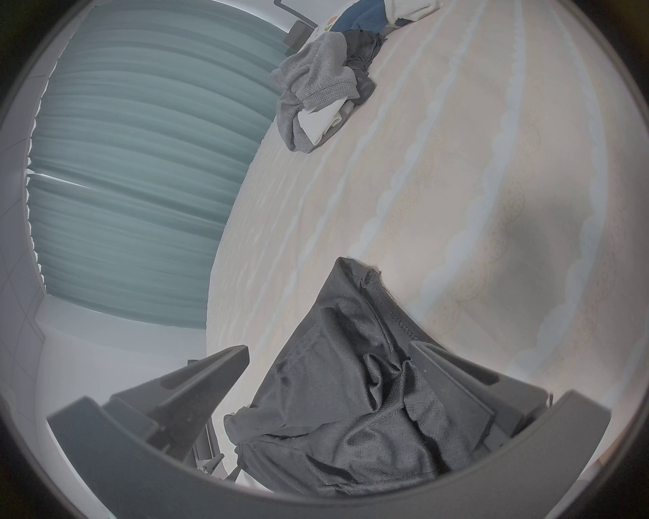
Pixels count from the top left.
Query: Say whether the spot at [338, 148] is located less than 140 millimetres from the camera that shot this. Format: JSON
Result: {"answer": false}
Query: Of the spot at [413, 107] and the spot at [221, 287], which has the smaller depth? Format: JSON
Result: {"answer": "spot at [413, 107]"}
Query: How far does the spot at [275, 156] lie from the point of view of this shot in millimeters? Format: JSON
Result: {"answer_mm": 505}
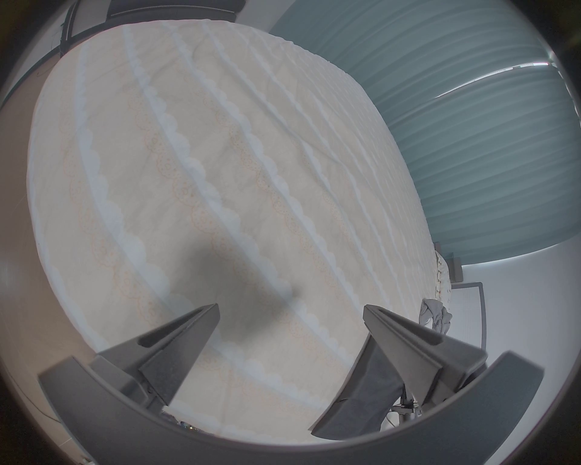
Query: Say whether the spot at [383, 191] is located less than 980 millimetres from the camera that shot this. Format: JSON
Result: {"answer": true}
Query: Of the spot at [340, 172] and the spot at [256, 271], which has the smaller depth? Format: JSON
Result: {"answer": "spot at [256, 271]"}
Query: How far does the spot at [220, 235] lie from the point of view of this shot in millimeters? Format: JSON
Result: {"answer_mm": 129}
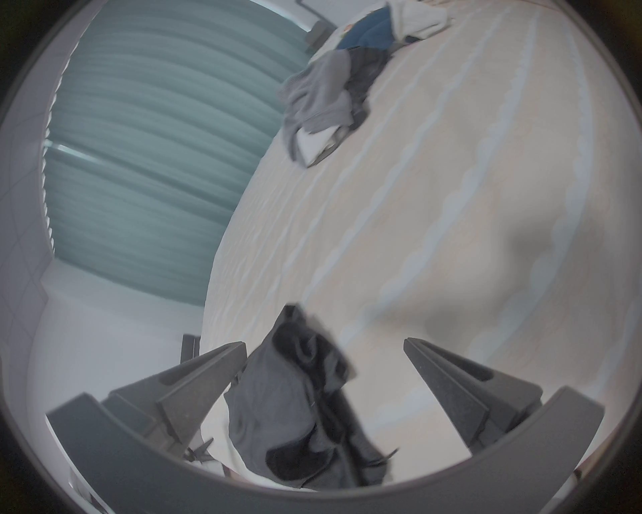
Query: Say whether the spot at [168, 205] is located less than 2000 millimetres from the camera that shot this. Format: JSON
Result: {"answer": true}
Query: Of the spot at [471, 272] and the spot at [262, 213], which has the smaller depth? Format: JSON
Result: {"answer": "spot at [471, 272]"}
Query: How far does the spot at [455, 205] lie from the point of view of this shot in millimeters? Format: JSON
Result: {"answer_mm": 107}
